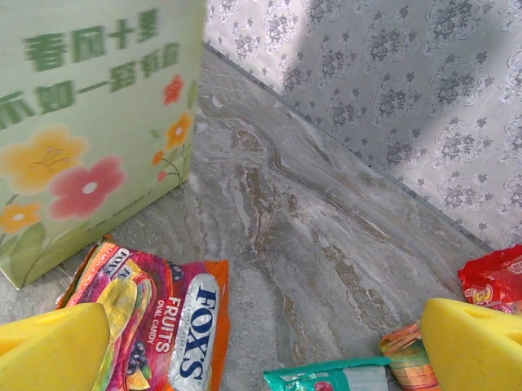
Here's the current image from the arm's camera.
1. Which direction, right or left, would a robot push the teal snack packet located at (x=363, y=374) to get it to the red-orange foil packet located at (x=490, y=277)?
right
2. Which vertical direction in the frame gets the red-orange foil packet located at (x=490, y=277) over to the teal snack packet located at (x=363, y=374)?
down
